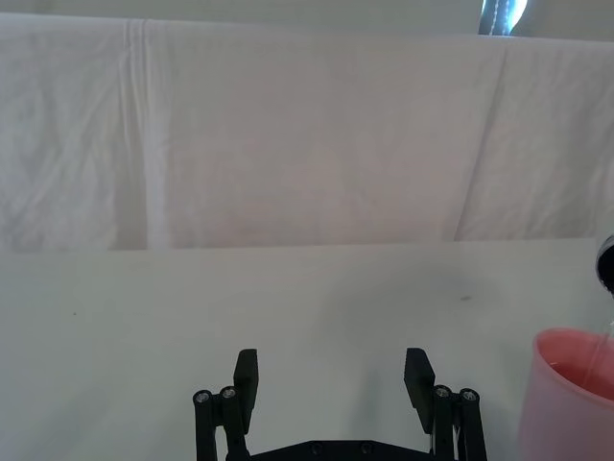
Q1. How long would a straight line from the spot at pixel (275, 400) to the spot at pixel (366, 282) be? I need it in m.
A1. ~0.215 m

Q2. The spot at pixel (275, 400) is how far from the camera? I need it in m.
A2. ~0.324 m

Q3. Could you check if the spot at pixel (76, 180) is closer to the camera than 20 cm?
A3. No

